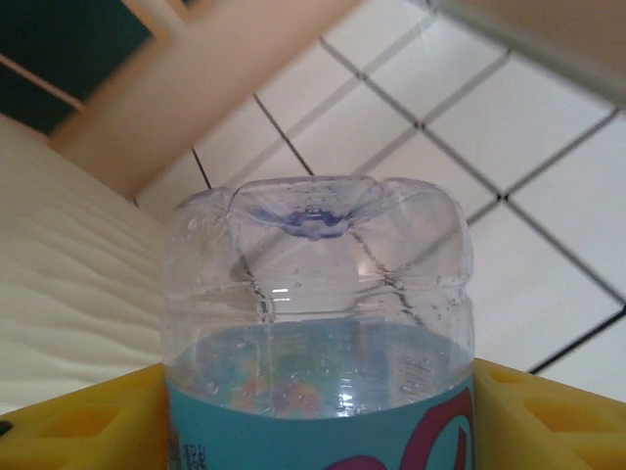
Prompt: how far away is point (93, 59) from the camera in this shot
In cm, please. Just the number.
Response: 38

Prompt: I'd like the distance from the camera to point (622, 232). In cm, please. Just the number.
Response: 23

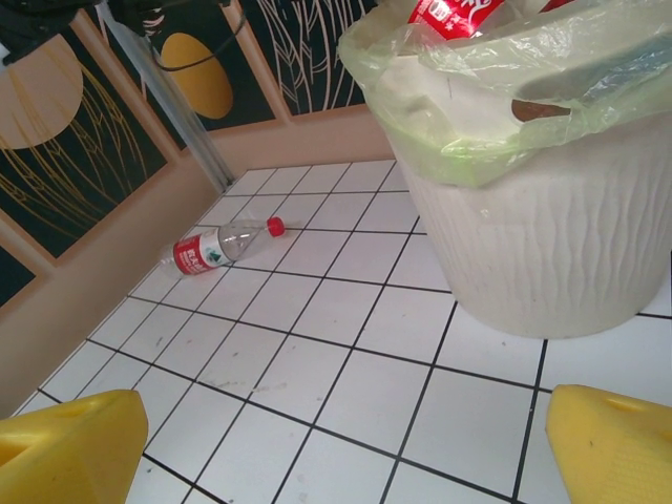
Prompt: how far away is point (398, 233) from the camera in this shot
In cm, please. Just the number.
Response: 61

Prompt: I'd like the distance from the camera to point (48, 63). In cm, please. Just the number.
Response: 72

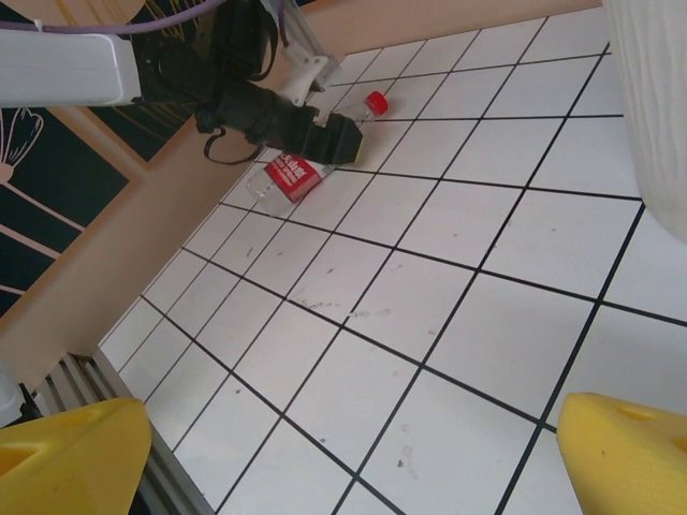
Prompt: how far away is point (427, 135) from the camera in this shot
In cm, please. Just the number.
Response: 54

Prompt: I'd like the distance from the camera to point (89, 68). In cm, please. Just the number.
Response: 35

